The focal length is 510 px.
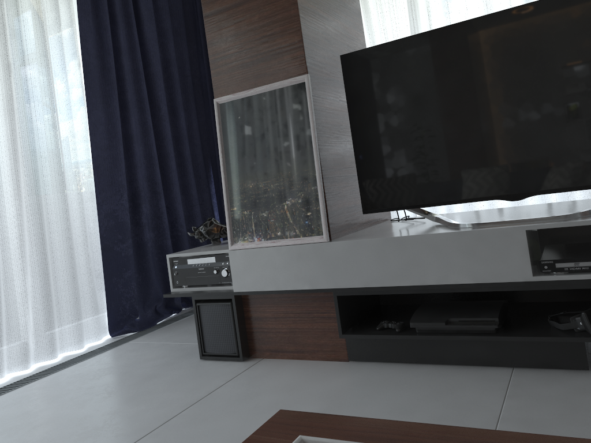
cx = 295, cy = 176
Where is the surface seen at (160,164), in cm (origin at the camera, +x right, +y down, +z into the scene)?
(-98, -8, 371)

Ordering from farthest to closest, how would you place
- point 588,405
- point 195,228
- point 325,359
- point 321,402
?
point 195,228, point 325,359, point 321,402, point 588,405

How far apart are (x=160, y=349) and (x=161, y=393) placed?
2.22 ft

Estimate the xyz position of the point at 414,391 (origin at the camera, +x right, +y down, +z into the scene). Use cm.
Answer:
(40, 73, 172)

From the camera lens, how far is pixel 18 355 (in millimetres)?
2610

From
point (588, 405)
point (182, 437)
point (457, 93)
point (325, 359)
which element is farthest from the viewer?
point (325, 359)

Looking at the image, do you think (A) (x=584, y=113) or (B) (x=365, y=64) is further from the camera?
(B) (x=365, y=64)

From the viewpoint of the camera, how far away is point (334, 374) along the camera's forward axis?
6.50 feet

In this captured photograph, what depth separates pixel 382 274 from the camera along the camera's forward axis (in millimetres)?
1958

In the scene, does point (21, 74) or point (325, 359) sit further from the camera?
point (21, 74)

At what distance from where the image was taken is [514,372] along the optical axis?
5.77ft

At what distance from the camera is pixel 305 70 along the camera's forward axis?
7.05ft

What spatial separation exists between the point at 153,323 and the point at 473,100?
95.9 inches

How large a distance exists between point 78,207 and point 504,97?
7.94 ft

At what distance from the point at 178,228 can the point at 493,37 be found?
2.56 metres

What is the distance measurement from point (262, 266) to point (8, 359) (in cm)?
147

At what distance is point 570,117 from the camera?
182cm

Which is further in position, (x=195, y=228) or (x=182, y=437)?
(x=195, y=228)

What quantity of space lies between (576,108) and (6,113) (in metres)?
2.69

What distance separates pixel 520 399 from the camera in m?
1.56

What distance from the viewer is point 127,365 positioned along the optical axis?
8.15 feet

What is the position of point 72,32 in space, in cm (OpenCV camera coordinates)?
(-138, -89, 316)

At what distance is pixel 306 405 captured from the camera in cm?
173
